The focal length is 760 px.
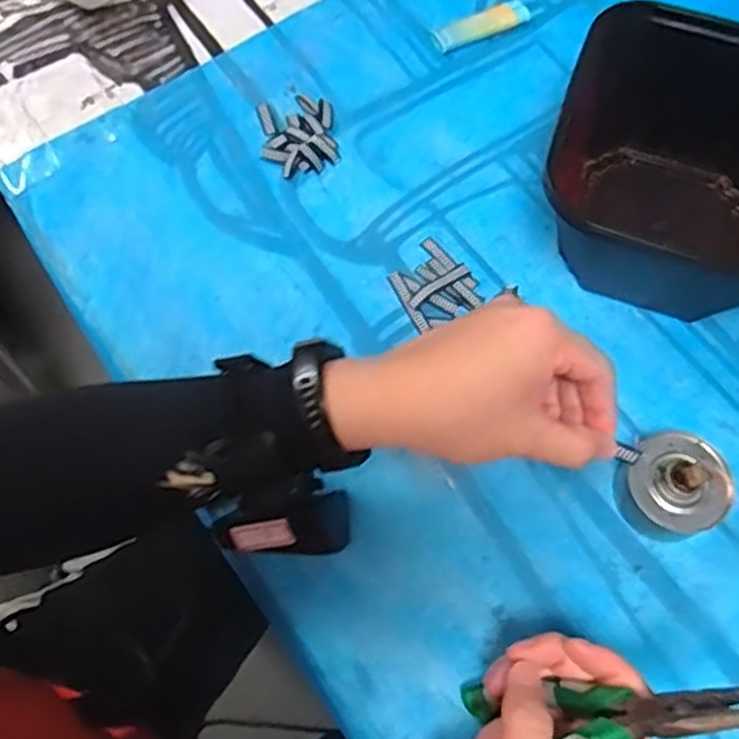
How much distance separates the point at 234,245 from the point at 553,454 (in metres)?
0.28

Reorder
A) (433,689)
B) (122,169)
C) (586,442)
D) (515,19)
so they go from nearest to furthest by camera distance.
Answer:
(586,442) < (433,689) < (122,169) < (515,19)

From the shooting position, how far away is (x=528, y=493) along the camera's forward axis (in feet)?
1.52

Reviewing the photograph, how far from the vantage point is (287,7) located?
0.64m

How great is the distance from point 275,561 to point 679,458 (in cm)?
24.4

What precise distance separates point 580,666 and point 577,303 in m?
0.25

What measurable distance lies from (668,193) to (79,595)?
0.56 metres

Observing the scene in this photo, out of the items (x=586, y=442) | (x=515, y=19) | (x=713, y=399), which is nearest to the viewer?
(x=586, y=442)

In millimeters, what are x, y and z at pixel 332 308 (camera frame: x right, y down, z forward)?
(-25, -41, 519)

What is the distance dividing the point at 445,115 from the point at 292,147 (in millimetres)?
122

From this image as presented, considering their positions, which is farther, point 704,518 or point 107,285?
point 107,285

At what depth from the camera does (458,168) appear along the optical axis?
1.867 feet

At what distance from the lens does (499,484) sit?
46.5cm

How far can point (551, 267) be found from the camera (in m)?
0.54

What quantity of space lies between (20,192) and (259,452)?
1.056ft

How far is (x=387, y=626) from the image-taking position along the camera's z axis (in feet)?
1.43

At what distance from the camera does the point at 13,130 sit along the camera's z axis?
0.59m

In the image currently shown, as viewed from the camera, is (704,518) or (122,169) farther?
(122,169)

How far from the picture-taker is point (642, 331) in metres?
0.52

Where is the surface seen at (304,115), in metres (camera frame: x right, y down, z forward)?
(-0.049, -0.191, 0.581)

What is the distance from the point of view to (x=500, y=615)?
43.7cm

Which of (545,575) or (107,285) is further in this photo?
(107,285)

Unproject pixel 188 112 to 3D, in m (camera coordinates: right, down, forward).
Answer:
(-0.138, -0.195, 0.588)
